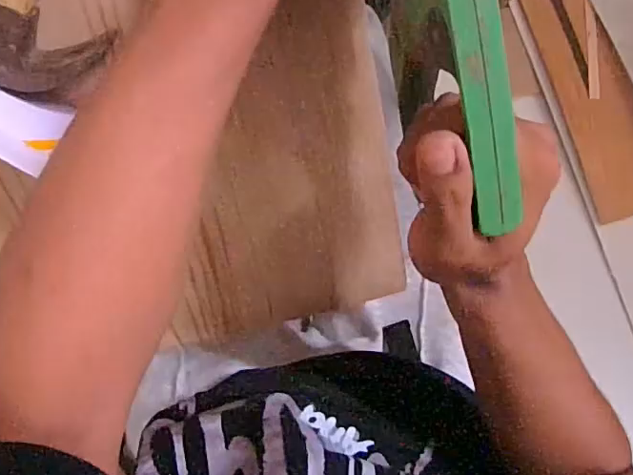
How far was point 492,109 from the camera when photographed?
22.7cm

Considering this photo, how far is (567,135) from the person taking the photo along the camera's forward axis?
1069 millimetres

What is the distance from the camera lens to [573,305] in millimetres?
1023

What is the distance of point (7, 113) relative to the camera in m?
0.30

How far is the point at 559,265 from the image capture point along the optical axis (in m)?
1.05

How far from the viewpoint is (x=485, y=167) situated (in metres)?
0.24

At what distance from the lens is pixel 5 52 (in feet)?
0.97

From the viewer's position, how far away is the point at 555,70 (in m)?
1.10

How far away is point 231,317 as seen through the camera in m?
0.49
